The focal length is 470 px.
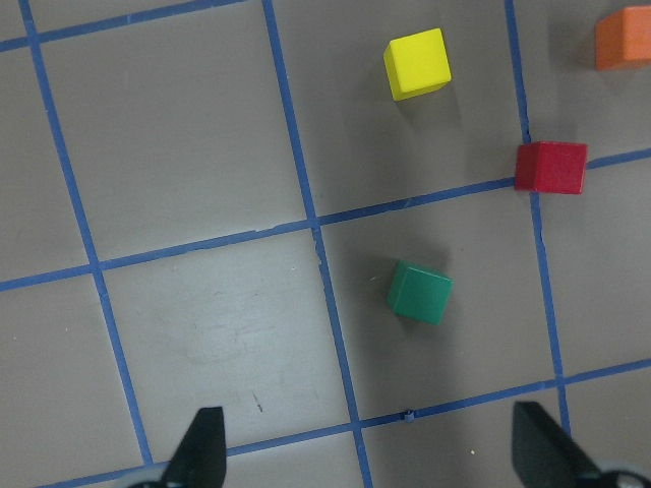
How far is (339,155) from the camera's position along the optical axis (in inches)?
19.78

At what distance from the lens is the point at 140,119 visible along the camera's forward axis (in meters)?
0.491

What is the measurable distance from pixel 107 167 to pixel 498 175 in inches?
16.49

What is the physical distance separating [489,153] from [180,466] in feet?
1.546

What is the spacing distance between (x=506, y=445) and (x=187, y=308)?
1.320 feet

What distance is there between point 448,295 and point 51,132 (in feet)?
1.457

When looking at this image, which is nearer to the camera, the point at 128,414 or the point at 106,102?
the point at 106,102

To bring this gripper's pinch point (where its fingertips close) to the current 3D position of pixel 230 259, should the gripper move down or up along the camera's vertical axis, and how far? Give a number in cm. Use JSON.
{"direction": "up", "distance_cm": 4.0}

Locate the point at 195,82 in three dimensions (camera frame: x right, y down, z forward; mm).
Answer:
(-139, -166, 488)

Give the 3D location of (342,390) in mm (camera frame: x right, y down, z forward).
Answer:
(14, 169, 538)

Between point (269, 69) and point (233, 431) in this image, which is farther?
point (233, 431)

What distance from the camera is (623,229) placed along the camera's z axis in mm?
524

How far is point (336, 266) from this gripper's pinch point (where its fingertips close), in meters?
0.360

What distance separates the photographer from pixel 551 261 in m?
0.526

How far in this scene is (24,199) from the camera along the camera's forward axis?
498 mm

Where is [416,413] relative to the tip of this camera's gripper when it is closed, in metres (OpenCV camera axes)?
(0.088, 0.138, 0.384)

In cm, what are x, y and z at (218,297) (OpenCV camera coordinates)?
(-12.3, 6.0, 51.9)

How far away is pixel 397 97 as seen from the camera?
1.574 ft

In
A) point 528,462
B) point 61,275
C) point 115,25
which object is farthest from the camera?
point 61,275

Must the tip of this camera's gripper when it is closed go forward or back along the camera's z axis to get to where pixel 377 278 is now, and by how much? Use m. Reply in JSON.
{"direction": "forward", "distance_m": 0.361}

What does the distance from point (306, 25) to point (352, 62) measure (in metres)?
0.059

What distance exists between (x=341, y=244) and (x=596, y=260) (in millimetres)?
288

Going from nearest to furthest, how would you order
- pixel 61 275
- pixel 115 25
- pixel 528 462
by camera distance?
1. pixel 528 462
2. pixel 115 25
3. pixel 61 275

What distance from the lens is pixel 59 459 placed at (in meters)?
0.538

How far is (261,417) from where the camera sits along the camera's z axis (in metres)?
0.539

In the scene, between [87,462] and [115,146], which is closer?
[115,146]

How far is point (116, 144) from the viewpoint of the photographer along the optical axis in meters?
0.493
